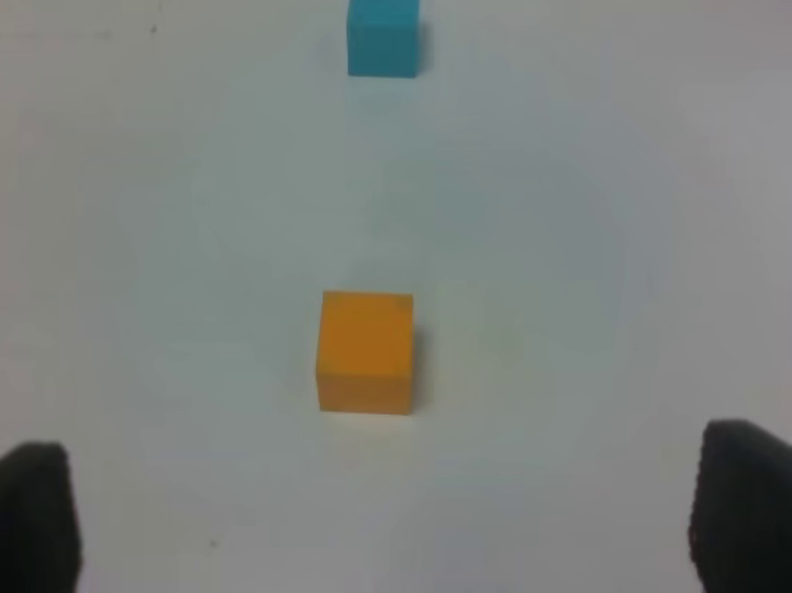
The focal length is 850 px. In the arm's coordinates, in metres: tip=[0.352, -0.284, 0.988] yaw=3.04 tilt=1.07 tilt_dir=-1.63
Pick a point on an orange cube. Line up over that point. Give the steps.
Orange cube: at (366, 352)
Where the gripper would land: below the picture
Error right in the picture ~ -0.001 m
Error up in the picture ~ 0.140 m
Picture right, in the arm's axes = (cos(yaw), sin(yaw)) = (cos(3.04), sin(3.04)) = (-0.995, 0.101)
Picture up, in the arm's axes = (-sin(yaw), cos(yaw)) = (-0.101, -0.995)
Move = error right * picture right + error up * picture up = -0.001 * (-0.995, 0.101) + 0.140 * (-0.101, -0.995) = (-0.013, -0.139) m
New position = tip + move = (0.352, -0.284) + (-0.013, -0.139) = (0.339, -0.423) m
Distance to move = sqrt((-0.013)**2 + (-0.139)**2) = 0.140 m
Lined up to begin with (within 0.02 m)? 0.140 >= 0.02, so no
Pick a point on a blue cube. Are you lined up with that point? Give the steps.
Blue cube: at (386, 25)
Where the gripper would land: below the picture
Error right in the picture ~ 0.018 m
Error up in the picture ~ 0.351 m
Picture right, in the arm's axes = (cos(yaw), sin(yaw)) = (cos(3.04), sin(3.04)) = (-0.995, 0.101)
Picture up, in the arm's axes = (-sin(yaw), cos(yaw)) = (-0.101, -0.995)
Move = error right * picture right + error up * picture up = 0.018 * (-0.995, 0.101) + 0.351 * (-0.101, -0.995) = (-0.053, -0.347) m
New position = tip + move = (0.352, -0.284) + (-0.053, -0.347) = (0.299, -0.631) m
Distance to move = sqrt((-0.053)**2 + (-0.347)**2) = 0.351 m
Lined up (within 0.02 m)? 0.351 >= 0.02, so no
